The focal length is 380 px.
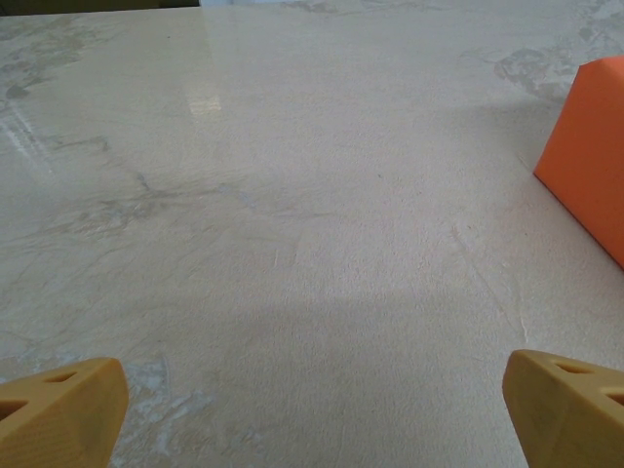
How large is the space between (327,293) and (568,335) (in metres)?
0.106

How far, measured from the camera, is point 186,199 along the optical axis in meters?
0.213

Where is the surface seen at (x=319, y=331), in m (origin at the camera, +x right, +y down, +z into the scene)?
(0.005, 0.043, 0.165)

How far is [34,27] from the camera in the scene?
343mm

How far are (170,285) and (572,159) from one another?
0.211 metres

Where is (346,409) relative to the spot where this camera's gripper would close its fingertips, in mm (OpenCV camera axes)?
(14, 34, 52)

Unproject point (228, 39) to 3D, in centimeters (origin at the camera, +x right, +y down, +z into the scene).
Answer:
(-6.8, -16.5, 32.5)

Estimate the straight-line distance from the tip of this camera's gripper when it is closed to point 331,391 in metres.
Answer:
0.064

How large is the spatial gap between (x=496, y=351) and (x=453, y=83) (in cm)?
20.3

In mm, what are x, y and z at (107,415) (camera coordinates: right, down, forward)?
(-47, 43, 88)

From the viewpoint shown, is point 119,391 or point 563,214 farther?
point 563,214

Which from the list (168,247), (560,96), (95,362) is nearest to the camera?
(95,362)

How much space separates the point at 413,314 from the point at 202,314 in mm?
95

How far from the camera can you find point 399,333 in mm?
164

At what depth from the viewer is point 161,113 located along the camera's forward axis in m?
0.261

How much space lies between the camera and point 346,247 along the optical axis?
7.56 inches

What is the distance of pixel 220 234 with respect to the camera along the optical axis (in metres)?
0.198

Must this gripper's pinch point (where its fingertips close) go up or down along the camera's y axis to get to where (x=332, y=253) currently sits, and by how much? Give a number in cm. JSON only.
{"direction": "up", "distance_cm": 2.3}

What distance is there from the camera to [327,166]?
8.98 inches

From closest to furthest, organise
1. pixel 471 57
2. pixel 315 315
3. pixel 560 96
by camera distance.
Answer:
pixel 315 315, pixel 560 96, pixel 471 57

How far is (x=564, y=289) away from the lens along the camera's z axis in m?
0.176

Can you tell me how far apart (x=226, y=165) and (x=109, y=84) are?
13.6cm

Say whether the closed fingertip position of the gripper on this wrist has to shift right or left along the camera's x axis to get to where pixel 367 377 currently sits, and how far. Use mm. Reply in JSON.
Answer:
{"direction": "right", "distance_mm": 23}

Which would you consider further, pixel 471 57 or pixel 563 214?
pixel 471 57

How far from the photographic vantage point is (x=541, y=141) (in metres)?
0.239

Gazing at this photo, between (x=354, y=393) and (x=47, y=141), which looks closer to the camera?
(x=354, y=393)

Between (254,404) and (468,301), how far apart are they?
0.103 metres
